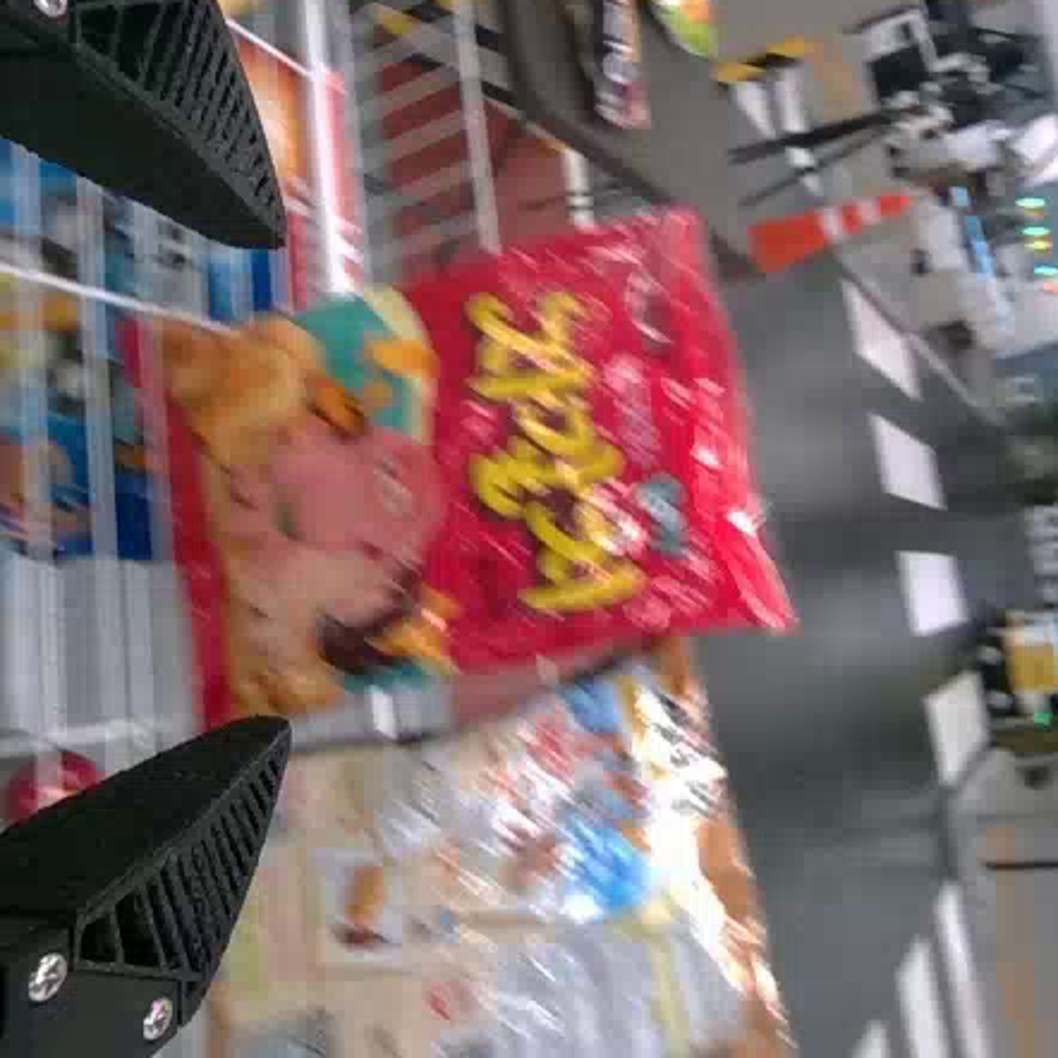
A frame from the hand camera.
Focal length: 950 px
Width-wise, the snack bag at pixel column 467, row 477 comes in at 16 cm.
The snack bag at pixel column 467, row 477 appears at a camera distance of 35 cm.
